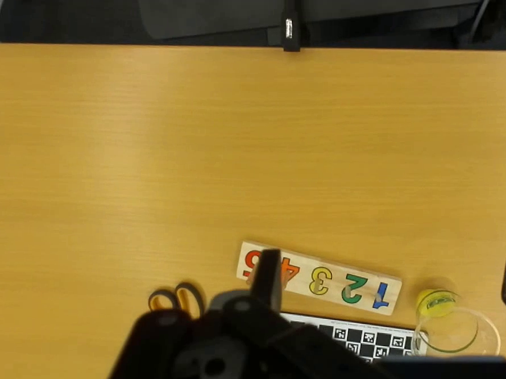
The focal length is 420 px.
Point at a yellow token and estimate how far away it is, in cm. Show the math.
Pixel: (436, 300)
Opposite edges: (417, 302), (455, 302)
Apparent size = 455 − 417 = 38 px
Physical size ≈ 4.8 cm
Distance = focal length × physical size ÷ apparent size = 420 × 4.8 ÷ 38 = 53.1 cm
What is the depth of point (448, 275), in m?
0.547
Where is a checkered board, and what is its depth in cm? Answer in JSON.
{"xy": [375, 341], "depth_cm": 57.6}
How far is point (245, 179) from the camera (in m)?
0.530
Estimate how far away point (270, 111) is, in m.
0.501
